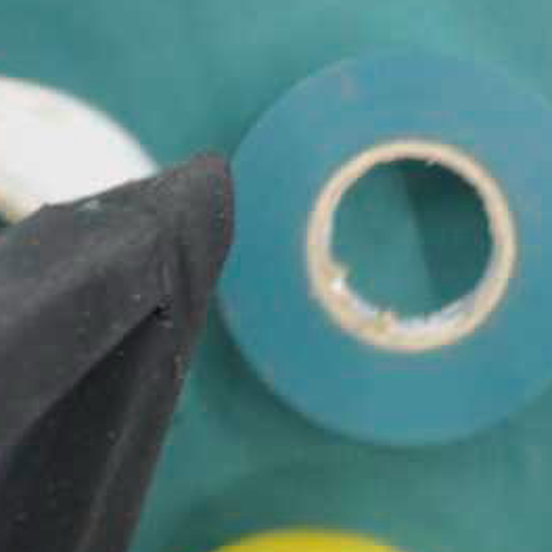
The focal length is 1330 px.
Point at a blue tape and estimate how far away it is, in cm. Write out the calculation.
Position in the image: (387, 396)
Opposite edges: (398, 444), (433, 57)
Apparent span = √((433 - 398)² + (444 - 57)²) = 389 px
Actual span ≈ 7.0 cm
Distance from the camera = focal length · actual span / apparent span = 1330 · 7.0 / 389 = 23.9 cm
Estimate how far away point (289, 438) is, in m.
0.256
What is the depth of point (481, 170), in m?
0.243
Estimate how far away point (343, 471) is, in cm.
25.6
